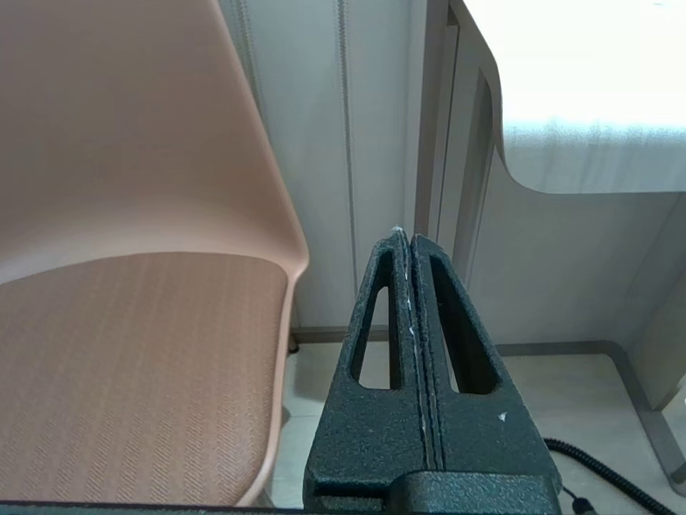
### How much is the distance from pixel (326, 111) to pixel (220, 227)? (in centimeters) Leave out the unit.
21

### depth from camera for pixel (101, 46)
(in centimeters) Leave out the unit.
46

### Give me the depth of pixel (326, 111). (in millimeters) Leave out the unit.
628

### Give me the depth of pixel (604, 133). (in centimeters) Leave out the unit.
26

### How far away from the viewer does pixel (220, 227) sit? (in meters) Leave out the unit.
0.60

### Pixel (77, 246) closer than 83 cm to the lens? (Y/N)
Y

